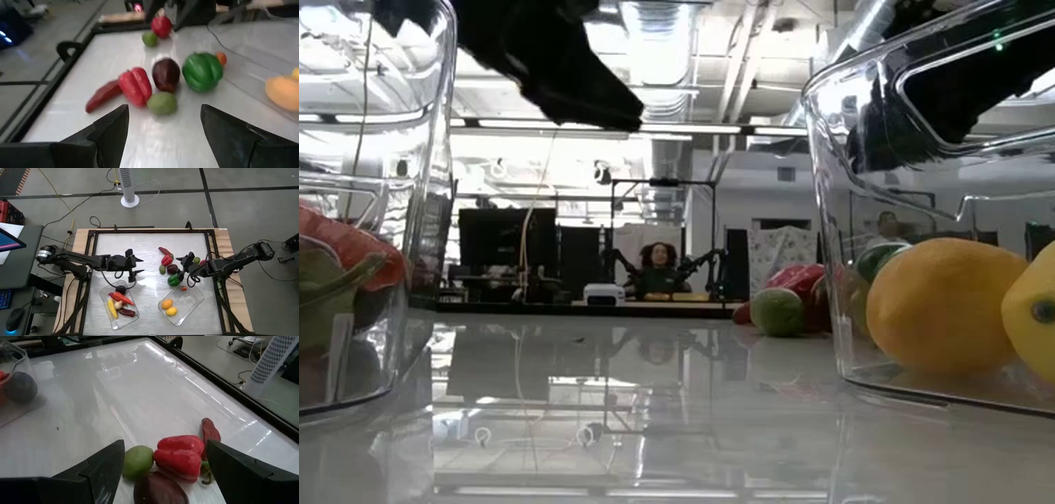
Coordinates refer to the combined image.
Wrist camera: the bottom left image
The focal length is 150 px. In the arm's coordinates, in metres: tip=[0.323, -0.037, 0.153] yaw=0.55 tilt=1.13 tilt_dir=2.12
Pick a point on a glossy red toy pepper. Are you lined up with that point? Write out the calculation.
Glossy red toy pepper: pixel (180, 457)
Where the gripper would land if it went straight down: (158, 492)
Gap right in the image ≈ 0.031 m
Gap up in the image ≈ 0.048 m
Image right, in the arm's axes = (cos(yaw), sin(yaw)) = (cos(0.55), sin(0.55)) = (0.853, 0.523)
Image up, in the arm's axes = (-sin(yaw), cos(yaw)) = (-0.523, 0.853)
Move = gap right × image right + gap up × image up = 0.031 × (0.853, 0.523) + 0.048 × (-0.523, 0.853) = (0.001, 0.057) m
Target = tip + move = (0.323, -0.037) + (0.001, 0.057) = (0.324, 0.020) m
Length of the move = √(0.001² + 0.057²) = 0.057 m
Lined up (within 0.02 m)? 0.057 ≥ 0.02, so no
